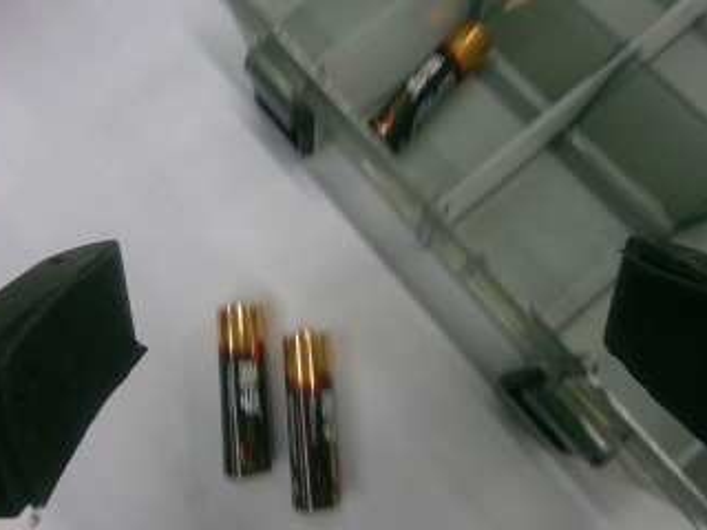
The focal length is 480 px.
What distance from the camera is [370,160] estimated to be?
0.405 feet

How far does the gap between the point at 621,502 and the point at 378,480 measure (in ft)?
0.23

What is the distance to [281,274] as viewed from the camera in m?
0.15

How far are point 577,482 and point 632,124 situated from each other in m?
0.10

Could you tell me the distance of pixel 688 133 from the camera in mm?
124

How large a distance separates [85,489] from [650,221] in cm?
19.6

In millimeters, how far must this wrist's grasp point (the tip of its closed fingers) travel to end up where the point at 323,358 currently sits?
37

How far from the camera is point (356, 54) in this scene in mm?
129

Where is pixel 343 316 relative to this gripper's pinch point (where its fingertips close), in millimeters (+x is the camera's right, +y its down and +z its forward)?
(-7, 10, 40)

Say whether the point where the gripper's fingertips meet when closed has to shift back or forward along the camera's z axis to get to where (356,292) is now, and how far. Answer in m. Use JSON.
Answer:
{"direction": "forward", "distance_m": 0.041}

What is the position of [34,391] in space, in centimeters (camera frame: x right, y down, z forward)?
(-4.1, 1.6, 5.9)

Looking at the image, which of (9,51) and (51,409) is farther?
(9,51)

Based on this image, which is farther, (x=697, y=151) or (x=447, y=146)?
(x=447, y=146)

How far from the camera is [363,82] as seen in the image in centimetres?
14.2

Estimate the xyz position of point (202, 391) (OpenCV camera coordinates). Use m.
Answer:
(-0.048, 0.040, 0.150)

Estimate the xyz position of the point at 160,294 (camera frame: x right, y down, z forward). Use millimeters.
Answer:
(-64, 10, 156)

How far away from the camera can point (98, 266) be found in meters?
0.07

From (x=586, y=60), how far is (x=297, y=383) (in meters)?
0.12

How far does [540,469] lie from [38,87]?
0.704 ft

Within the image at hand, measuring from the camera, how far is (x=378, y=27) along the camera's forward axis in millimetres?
126

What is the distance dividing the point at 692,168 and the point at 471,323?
0.07m

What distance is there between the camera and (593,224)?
0.509 ft

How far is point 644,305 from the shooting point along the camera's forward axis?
8.1 centimetres

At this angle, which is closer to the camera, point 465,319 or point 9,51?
point 465,319

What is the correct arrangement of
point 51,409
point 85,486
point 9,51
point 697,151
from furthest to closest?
1. point 9,51
2. point 85,486
3. point 697,151
4. point 51,409

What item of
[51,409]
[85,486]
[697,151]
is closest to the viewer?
[51,409]

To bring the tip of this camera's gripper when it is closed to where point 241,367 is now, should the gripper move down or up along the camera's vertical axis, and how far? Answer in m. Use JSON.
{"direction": "down", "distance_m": 0.023}
